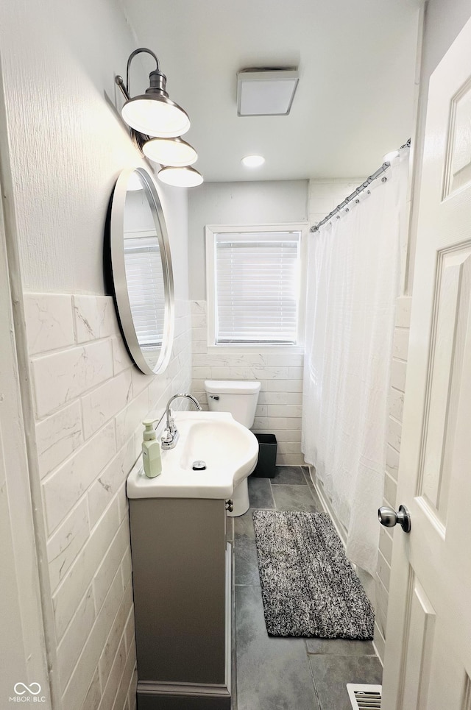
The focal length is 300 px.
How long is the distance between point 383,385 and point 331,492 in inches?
39.5

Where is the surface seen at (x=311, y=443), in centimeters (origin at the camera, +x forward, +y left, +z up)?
(239, -60, -70)

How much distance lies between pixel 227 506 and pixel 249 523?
115 cm

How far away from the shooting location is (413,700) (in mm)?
686

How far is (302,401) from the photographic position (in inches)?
103

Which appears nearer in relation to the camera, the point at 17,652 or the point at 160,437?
the point at 17,652

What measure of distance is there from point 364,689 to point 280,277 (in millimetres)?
2420

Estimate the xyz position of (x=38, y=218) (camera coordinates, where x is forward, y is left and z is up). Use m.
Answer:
(0.54, 0.36, 0.25)

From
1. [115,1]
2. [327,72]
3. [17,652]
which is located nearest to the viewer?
[17,652]

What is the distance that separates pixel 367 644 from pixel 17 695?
4.81ft

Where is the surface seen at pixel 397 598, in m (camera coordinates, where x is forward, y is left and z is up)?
(0.80, -0.43, -0.65)

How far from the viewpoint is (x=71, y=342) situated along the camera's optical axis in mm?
632

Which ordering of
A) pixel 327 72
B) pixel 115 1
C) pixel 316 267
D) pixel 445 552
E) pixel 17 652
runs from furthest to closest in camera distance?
pixel 316 267 → pixel 327 72 → pixel 115 1 → pixel 445 552 → pixel 17 652

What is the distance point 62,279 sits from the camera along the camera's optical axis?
24.8 inches

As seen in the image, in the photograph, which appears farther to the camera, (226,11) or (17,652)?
(226,11)

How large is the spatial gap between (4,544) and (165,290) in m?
1.18

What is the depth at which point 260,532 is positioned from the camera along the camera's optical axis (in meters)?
1.95

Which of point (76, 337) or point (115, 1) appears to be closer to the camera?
point (76, 337)

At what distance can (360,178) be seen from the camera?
2340 mm

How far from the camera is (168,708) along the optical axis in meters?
1.08

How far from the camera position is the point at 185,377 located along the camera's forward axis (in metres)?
2.27

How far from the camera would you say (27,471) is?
19.4 inches

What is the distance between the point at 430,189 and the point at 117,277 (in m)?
0.80
